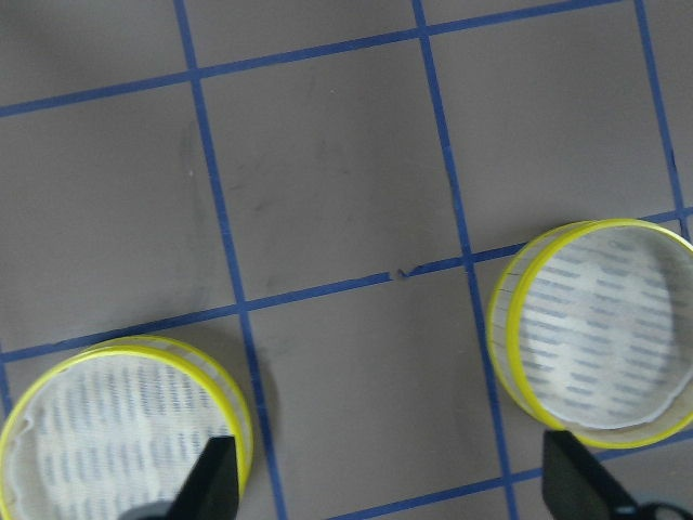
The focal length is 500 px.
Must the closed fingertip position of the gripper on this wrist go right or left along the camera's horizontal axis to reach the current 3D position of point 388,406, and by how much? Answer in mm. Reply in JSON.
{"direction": "right", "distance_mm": 26}

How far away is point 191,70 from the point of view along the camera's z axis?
501mm

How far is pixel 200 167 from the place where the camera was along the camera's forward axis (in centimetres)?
50.3

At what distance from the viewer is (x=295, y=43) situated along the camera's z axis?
0.507 meters

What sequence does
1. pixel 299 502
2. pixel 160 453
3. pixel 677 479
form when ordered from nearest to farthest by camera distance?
1. pixel 160 453
2. pixel 299 502
3. pixel 677 479

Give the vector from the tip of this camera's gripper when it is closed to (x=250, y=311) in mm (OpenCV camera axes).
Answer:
(-115, -4, 349)

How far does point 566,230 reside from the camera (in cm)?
49.8

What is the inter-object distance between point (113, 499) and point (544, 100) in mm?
580

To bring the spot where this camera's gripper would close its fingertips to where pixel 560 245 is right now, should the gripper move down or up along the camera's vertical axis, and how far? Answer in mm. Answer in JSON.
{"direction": "up", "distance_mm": 71}

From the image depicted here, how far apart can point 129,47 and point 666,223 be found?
59.2 centimetres

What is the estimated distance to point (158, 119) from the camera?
1.638 feet

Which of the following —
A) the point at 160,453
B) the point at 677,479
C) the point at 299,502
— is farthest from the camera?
the point at 677,479

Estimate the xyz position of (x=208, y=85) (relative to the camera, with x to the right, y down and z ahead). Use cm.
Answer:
(-14.5, -17.2, 50.2)

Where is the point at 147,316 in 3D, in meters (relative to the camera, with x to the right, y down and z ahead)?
(-0.205, 0.060, 0.500)

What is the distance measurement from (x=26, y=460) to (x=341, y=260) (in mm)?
336

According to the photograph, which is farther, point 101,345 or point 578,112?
point 578,112

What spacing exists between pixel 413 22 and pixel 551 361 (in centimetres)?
38.0

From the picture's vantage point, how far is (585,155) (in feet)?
1.745

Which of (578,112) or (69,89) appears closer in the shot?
(69,89)

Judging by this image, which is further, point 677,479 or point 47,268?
point 677,479

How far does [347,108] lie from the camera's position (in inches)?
20.15

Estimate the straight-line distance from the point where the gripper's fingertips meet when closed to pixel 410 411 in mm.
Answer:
380

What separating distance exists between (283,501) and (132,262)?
0.941 feet

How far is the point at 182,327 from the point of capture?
503mm

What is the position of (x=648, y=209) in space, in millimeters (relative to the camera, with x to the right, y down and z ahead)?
(320, -51, 542)

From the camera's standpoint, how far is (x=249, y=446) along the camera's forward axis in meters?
0.482

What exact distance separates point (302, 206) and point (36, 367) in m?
0.307
